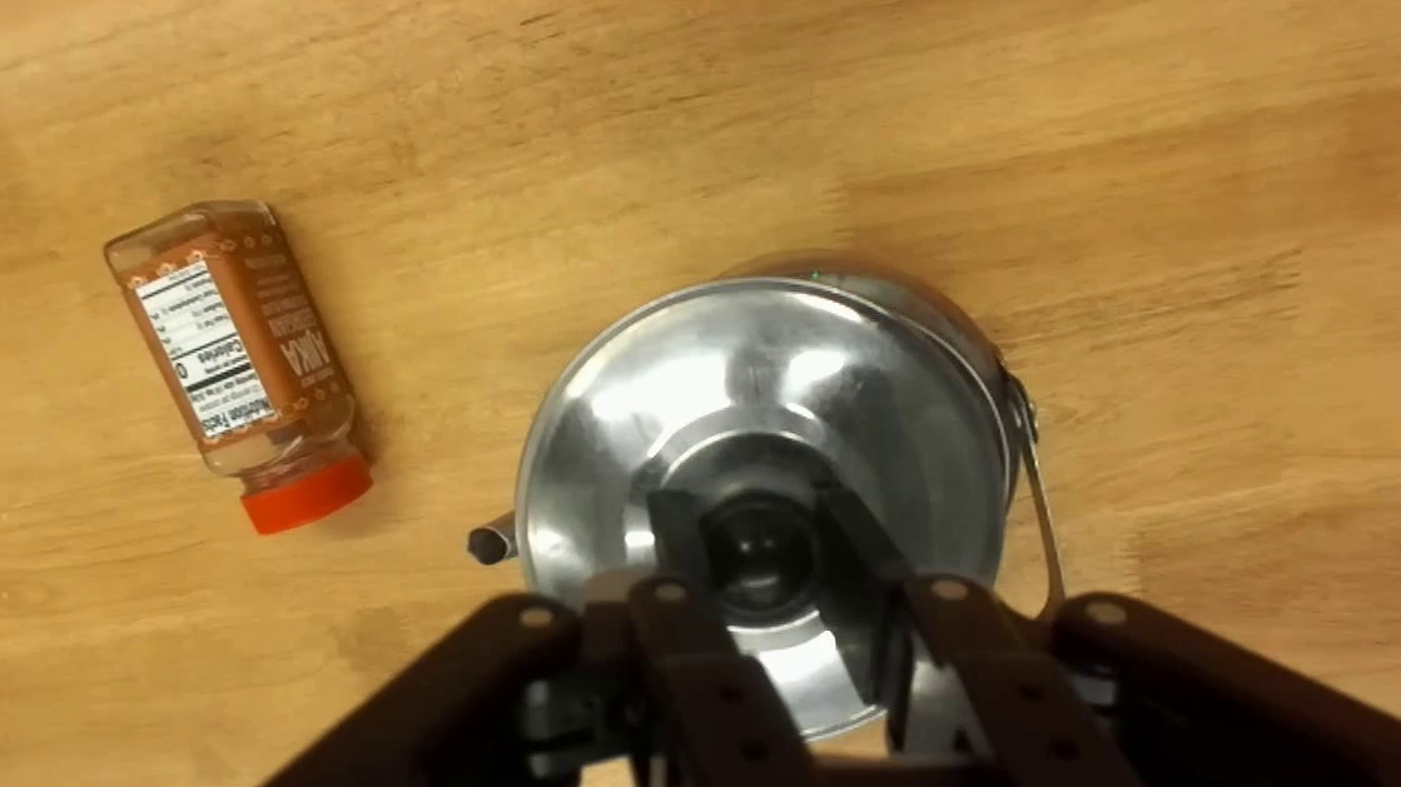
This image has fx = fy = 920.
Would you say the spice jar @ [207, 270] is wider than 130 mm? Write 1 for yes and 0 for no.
0
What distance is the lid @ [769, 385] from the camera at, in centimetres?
17.5
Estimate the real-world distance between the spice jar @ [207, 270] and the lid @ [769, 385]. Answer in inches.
7.7
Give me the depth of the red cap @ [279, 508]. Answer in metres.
0.307
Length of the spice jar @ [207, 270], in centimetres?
10.6
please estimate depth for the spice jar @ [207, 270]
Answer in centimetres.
28.7
